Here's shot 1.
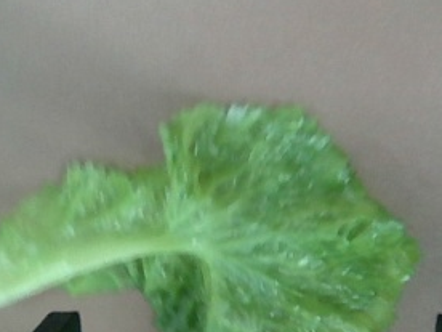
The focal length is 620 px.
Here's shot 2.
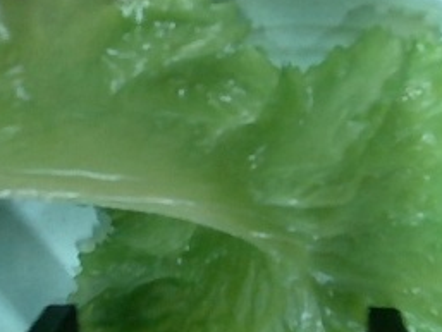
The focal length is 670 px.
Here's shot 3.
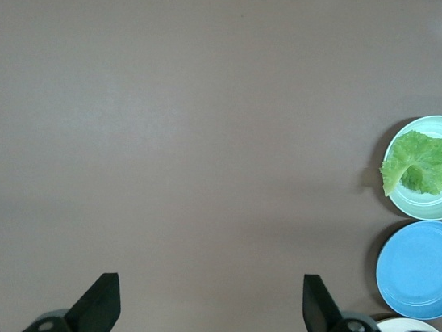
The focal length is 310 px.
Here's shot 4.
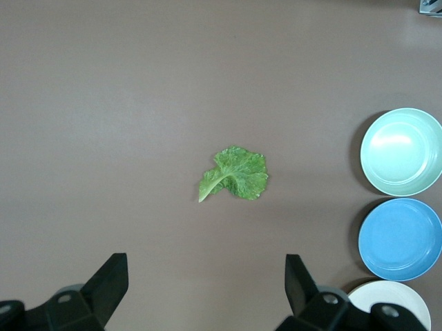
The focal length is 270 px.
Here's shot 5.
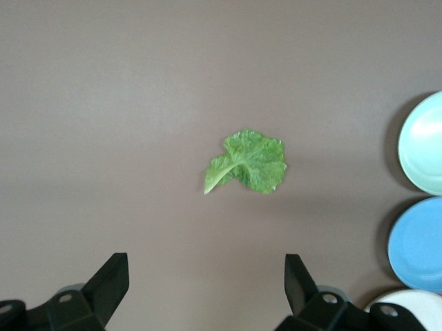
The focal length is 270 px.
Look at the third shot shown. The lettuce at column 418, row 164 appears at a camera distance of 576 millimetres.
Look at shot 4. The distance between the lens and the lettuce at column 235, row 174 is 605 millimetres.
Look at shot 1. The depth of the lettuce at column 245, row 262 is 245 millimetres.
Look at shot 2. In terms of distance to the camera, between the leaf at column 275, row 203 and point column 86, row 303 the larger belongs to point column 86, row 303.
